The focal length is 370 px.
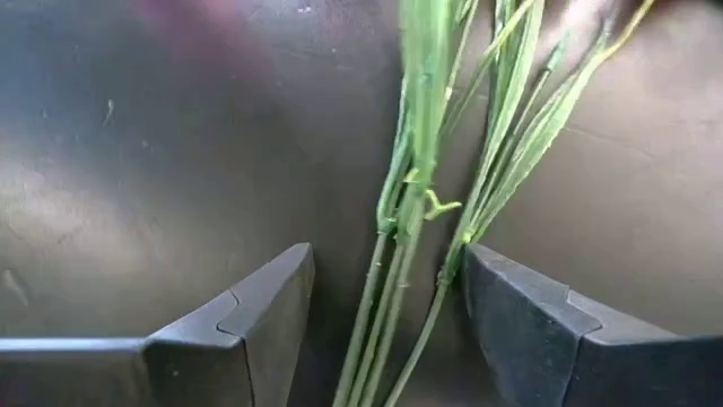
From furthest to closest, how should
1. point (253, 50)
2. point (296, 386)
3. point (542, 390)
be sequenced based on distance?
point (253, 50)
point (296, 386)
point (542, 390)

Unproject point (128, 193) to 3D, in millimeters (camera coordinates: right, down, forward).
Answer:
(-71, -2, 112)

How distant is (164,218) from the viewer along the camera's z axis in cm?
11.1

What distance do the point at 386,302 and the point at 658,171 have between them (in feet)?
0.330

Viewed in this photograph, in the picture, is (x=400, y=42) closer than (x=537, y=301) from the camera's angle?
No

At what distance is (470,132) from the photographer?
0.398ft

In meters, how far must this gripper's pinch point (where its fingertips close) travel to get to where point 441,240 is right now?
0.016

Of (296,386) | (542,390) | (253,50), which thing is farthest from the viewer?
(253,50)

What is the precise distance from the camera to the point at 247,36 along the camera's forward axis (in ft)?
0.415

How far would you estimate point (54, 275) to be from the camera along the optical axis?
0.105 meters

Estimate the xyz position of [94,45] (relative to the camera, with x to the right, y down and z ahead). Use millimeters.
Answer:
(-90, -52, 124)

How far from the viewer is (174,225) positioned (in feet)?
0.362

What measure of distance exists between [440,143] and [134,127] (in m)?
0.098

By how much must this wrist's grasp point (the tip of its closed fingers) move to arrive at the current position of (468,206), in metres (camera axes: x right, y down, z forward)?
(0.023, -0.016, 0.004)

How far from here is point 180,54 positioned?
124mm

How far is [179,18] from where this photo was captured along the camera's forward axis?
0.416 feet

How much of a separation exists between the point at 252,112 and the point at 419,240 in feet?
0.220

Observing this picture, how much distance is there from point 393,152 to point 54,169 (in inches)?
4.17

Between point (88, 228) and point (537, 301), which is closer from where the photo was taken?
point (537, 301)

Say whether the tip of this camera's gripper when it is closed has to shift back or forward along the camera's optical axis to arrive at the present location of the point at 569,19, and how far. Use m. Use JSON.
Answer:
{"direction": "forward", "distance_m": 0.023}

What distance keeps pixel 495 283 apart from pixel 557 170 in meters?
0.057

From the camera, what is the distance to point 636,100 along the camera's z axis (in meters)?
0.126

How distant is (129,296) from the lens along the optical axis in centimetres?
10.5

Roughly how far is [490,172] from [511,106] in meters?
0.024

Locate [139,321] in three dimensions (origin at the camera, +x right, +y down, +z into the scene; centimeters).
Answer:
(-6.2, 3.5, 10.3)

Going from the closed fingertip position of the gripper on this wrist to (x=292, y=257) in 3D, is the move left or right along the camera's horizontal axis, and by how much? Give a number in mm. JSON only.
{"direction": "left", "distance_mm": 28}
